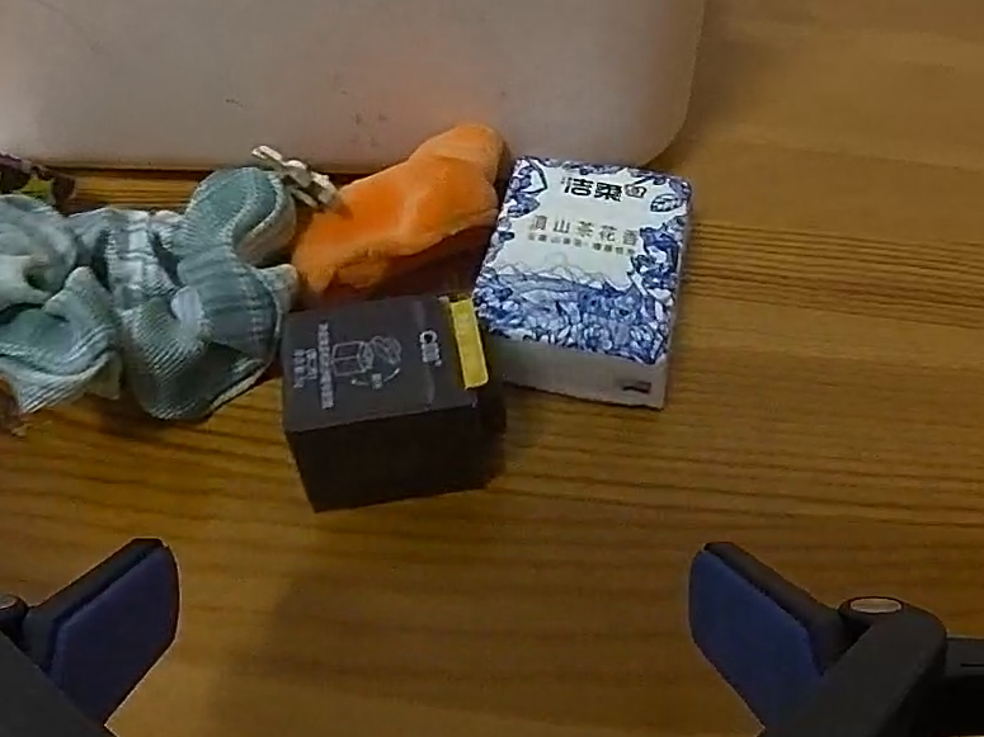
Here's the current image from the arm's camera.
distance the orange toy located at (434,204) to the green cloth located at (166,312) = 67 mm
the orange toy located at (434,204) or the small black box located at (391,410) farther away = the orange toy
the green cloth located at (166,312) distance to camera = 206 mm
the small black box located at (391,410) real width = 42 mm
